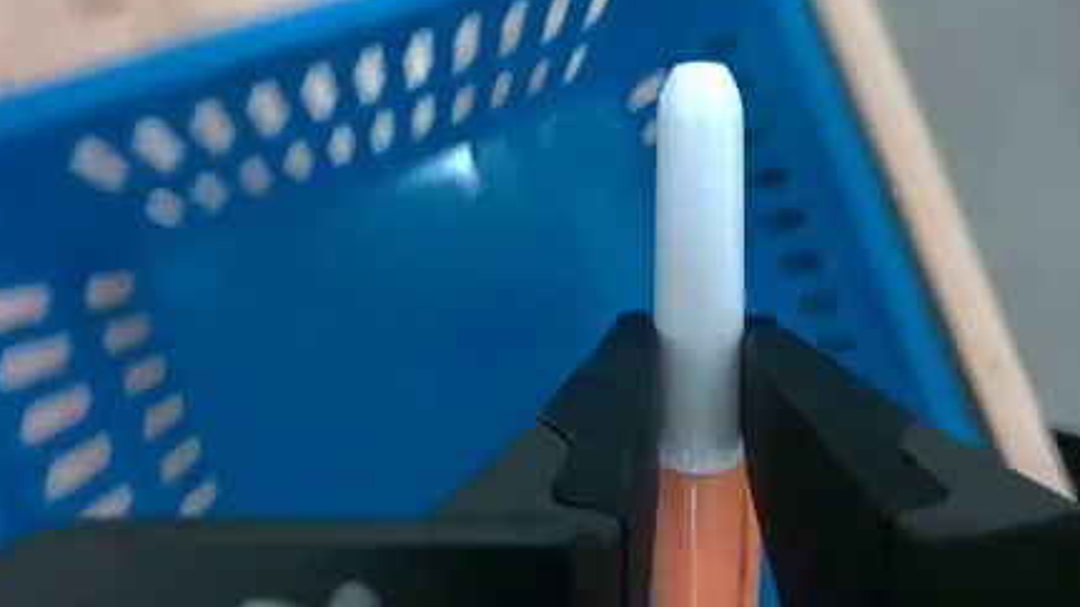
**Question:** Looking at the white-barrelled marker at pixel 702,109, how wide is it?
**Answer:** Around 1.0 centimetres across.

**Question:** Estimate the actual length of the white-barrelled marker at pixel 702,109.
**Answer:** Roughly 5.0 centimetres.

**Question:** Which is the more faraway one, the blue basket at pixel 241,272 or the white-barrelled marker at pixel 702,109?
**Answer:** It's the blue basket.

